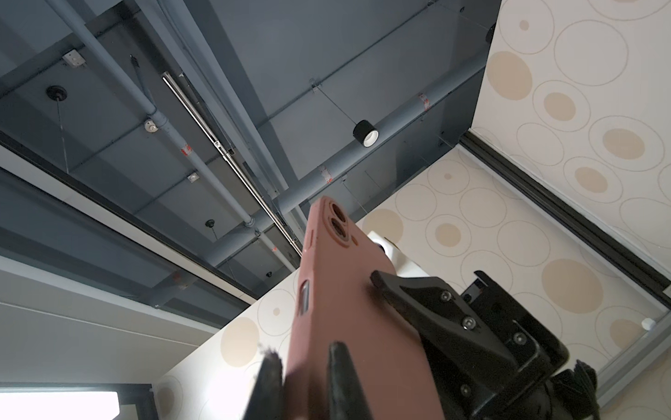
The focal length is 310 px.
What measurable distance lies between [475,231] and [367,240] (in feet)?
2.144

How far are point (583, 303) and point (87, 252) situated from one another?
280.7cm

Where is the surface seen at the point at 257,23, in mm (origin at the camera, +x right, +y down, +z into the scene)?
(-592, -1317, 2203)

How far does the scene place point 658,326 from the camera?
0.636 m

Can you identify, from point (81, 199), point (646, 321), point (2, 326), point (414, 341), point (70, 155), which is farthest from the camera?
point (70, 155)

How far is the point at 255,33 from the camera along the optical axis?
2.248m

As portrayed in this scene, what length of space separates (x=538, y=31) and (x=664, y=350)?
22.82 inches

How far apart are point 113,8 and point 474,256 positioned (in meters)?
2.125

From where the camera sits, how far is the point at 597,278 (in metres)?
0.708

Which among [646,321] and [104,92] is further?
[104,92]

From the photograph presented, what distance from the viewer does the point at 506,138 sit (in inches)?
30.53

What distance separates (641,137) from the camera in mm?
536

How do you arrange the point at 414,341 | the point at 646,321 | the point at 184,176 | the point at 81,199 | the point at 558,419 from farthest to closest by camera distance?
the point at 184,176 → the point at 81,199 → the point at 646,321 → the point at 558,419 → the point at 414,341

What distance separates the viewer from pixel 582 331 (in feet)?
2.211

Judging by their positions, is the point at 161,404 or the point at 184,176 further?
the point at 184,176

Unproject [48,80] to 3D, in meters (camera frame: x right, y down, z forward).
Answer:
(-1.762, -0.736, 1.684)

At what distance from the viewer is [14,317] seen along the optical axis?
66.02 inches

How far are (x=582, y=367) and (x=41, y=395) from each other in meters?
0.716

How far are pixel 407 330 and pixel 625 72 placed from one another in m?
0.567

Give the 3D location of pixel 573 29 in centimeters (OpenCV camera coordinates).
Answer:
(37.4, -26.8, 51.0)

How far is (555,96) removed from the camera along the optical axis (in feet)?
1.995

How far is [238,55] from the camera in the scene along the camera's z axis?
2285 mm

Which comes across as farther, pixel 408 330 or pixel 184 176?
pixel 184 176
